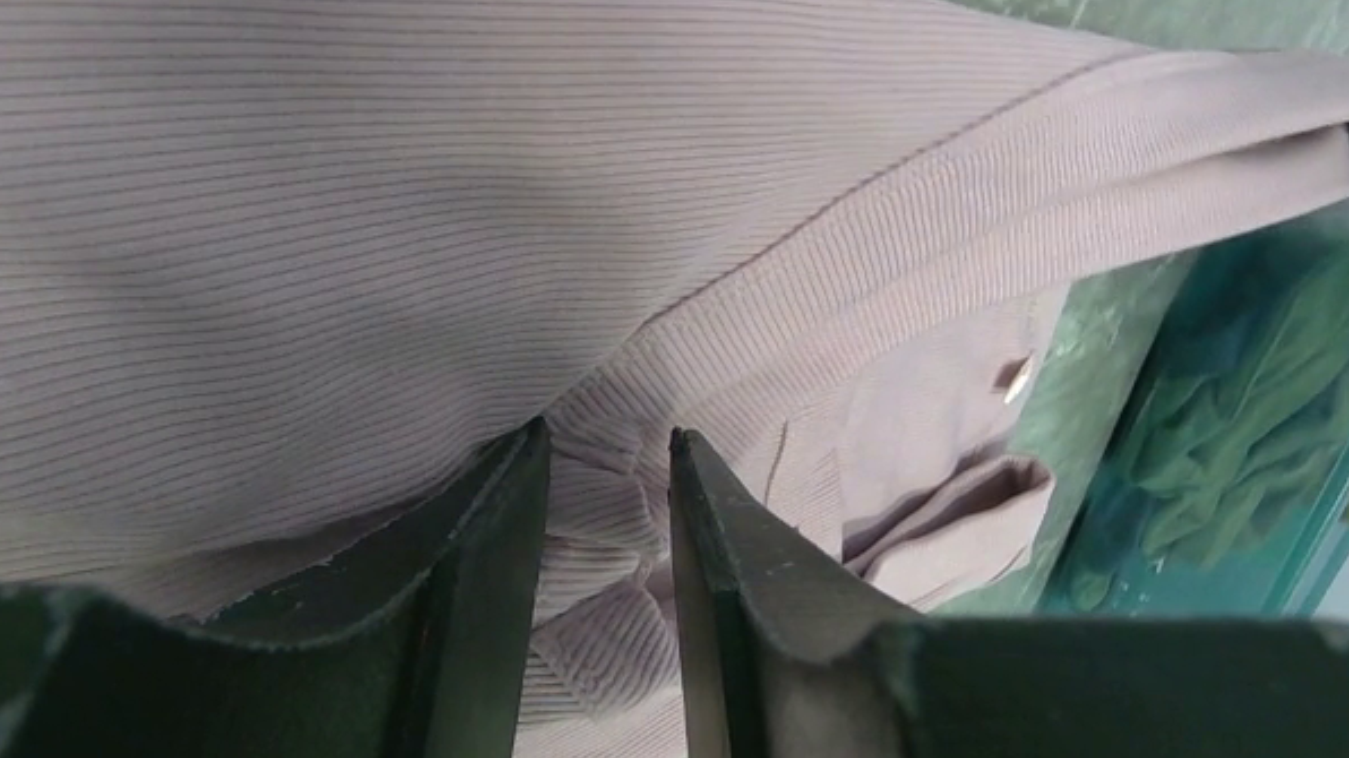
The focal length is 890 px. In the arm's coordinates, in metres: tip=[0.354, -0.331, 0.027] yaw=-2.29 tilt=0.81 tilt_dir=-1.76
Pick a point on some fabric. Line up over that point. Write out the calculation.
Fabric: at (315, 184)
Going straight down, the gripper lands at: (575, 425)
Offset right in the picture ≈ -0.038 m
Offset up in the picture ≈ 0.051 m
Picture right, in the arm's axes = (cos(yaw), sin(yaw)) = (cos(-2.29), sin(-2.29)) = (-0.659, -0.752)
Picture up, in the arm's axes = (-sin(yaw), cos(yaw)) = (0.752, -0.659)
Move = offset right × picture right + offset up × picture up = -0.038 × (-0.659, -0.752) + 0.051 × (0.752, -0.659) = (0.063, -0.005) m
Goal = tip + move = (0.354, -0.331) + (0.063, -0.005) = (0.417, -0.336) m
Distance to move = √(0.063² + (-0.005)²) = 0.063 m
Lined up to begin with (within 0.02 m)? 0.063 ≥ 0.02, so no
